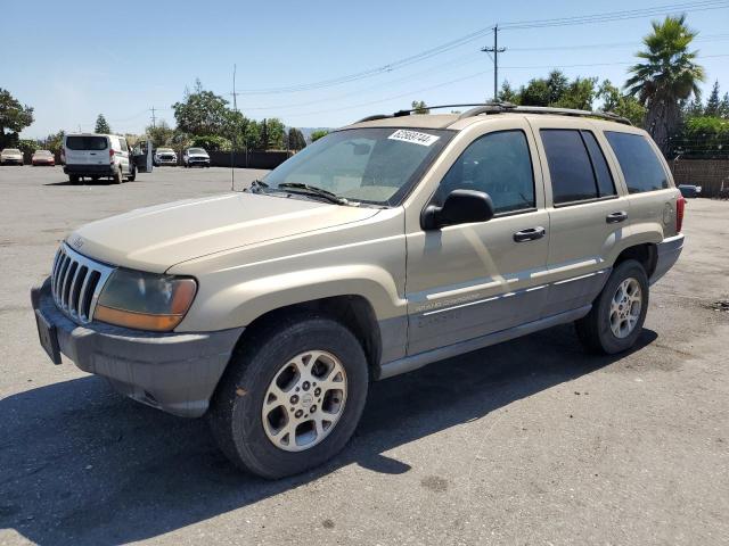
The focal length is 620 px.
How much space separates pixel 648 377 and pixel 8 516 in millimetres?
4091

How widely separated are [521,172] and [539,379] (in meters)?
1.51

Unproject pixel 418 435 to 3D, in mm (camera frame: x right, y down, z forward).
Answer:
(310, 931, 3568)

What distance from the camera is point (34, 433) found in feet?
11.4

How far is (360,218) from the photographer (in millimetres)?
3182

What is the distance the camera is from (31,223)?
11.9 m

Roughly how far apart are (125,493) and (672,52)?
31939 millimetres

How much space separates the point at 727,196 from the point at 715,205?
14.9 feet

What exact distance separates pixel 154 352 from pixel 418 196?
5.22 feet

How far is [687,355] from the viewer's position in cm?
508

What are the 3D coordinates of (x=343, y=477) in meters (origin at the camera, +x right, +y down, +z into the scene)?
(-0.11, 1.02, 3.11)

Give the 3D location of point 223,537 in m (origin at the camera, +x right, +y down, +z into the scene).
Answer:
(-0.59, 1.11, 2.61)

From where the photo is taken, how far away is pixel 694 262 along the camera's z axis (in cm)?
934

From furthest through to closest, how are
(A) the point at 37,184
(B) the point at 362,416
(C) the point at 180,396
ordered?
(A) the point at 37,184 > (B) the point at 362,416 > (C) the point at 180,396

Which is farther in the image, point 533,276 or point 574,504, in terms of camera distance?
point 533,276

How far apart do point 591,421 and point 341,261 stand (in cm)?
193

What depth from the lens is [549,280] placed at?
4.11 meters

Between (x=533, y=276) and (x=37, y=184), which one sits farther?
(x=37, y=184)

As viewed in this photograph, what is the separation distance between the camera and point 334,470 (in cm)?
317

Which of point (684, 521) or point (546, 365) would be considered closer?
point (684, 521)

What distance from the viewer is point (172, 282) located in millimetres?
2652

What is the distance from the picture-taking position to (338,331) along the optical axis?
3057 mm

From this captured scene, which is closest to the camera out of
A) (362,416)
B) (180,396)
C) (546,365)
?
(180,396)
